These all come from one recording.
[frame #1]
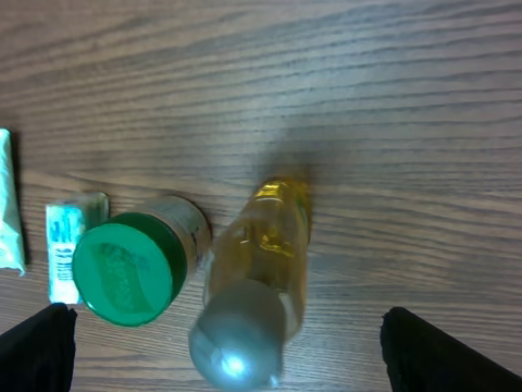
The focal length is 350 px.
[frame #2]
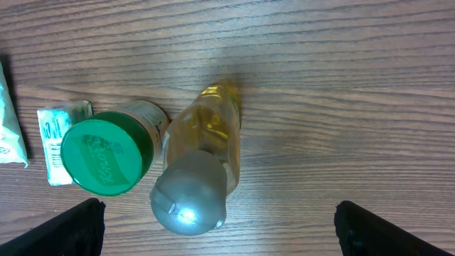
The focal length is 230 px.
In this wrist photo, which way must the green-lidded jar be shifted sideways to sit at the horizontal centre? right
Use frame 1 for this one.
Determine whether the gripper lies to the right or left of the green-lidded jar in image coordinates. right
